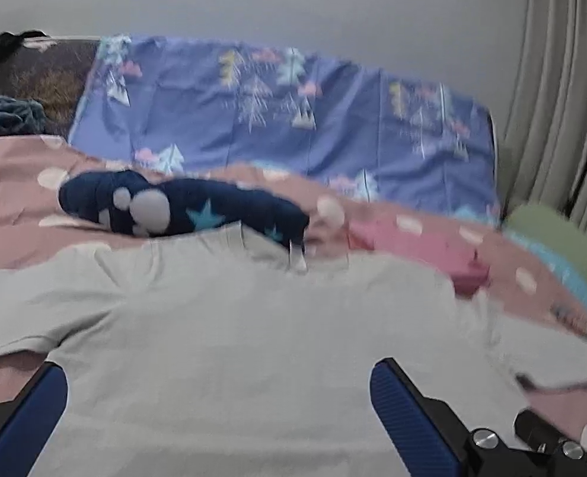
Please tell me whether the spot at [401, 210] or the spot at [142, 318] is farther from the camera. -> spot at [401, 210]
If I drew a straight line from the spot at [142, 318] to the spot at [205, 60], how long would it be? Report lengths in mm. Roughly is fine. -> 999
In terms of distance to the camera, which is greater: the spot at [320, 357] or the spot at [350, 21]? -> spot at [350, 21]
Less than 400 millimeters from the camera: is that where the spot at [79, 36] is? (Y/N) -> N
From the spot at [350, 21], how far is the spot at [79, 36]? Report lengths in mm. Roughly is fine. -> 984
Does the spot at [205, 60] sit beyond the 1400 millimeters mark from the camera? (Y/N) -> N
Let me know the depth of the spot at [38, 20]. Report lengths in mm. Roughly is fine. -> 993
